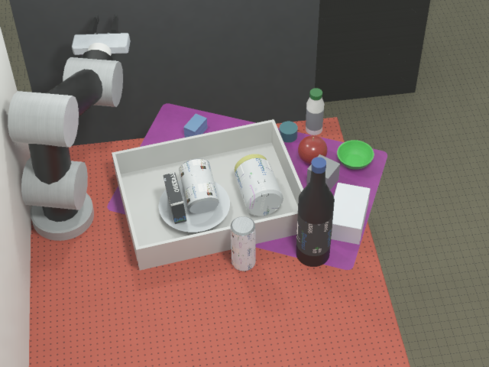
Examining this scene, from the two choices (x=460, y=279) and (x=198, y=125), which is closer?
(x=198, y=125)

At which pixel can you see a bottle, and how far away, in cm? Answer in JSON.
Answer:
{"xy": [315, 112], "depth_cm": 229.6}

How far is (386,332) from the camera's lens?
77.51 inches

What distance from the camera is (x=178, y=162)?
90.35 inches

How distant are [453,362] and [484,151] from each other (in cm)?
91.7

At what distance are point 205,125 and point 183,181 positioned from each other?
0.25 m

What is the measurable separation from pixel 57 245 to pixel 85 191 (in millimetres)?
137

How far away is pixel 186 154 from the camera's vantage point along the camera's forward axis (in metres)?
2.28

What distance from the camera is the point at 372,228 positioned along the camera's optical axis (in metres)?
3.21

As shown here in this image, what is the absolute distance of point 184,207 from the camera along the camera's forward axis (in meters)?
2.19

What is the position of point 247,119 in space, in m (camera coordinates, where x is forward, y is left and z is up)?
(2.809, -0.010, 0.191)

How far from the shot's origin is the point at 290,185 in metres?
2.23

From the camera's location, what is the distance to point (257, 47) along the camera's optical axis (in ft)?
8.54

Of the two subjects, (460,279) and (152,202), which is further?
(460,279)

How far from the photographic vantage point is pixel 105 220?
2181mm

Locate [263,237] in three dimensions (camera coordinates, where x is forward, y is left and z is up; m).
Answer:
(2.119, -0.044, -0.122)

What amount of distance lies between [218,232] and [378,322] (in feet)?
1.30

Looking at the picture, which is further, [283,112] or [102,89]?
[283,112]
